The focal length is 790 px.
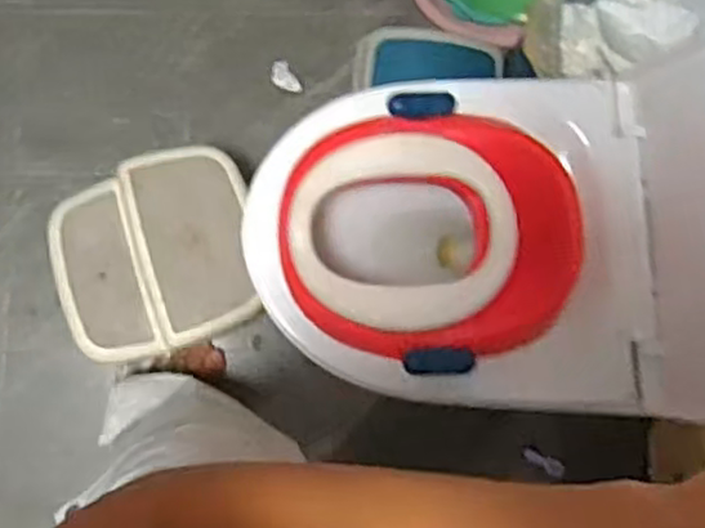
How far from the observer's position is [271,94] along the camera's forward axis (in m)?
1.272

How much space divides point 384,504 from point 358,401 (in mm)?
876

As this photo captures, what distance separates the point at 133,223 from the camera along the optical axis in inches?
41.96

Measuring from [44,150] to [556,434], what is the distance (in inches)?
35.64

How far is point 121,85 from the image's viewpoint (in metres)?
1.289

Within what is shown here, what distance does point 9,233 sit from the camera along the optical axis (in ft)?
4.070

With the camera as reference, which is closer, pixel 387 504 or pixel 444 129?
pixel 387 504

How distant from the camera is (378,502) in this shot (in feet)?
1.157

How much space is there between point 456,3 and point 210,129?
444 millimetres

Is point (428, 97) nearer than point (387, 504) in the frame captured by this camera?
No

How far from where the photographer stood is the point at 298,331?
0.902m

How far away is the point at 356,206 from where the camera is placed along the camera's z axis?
107.9cm

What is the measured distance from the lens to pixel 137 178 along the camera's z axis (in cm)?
105.2

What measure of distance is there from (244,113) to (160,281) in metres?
0.354

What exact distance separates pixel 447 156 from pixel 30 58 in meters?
0.784

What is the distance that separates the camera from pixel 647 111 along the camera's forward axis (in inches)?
36.26

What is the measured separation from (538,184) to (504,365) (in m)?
0.194

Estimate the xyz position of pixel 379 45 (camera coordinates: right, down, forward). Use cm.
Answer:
(4.2, -36.3, 129.0)

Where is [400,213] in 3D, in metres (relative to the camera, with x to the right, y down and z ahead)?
(0.060, -0.075, 1.110)

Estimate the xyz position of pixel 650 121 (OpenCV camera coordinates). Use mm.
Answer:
(322, -163, 920)
